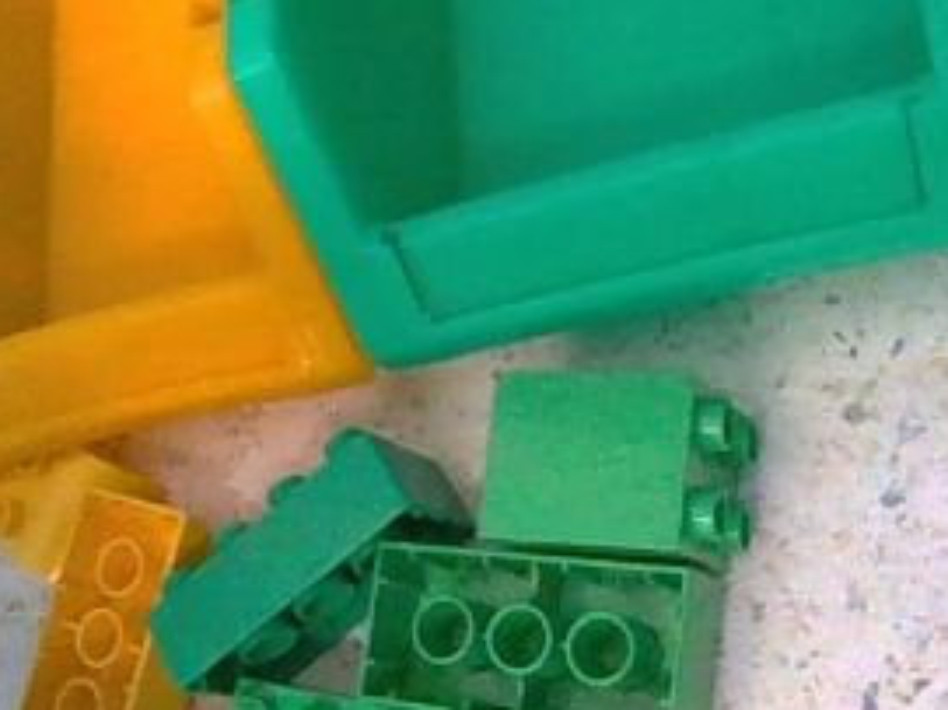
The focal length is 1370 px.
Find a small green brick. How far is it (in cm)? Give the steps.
Position in the image: (578, 645)
Endpoints: (372, 619), (716, 660)
Size in pixels = sqrt((716 - 372)**2 + (660 - 619)**2) = 346 px
Physical size ~ 6.7 cm
Distance = focal length * physical size / size in pixels = 1370 * 6.7 / 346 = 26.5 cm
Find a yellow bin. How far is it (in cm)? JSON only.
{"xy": [29, 215], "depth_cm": 35.8}
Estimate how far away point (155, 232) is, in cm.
34.6
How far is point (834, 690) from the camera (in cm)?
24.5
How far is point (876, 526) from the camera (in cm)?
24.7
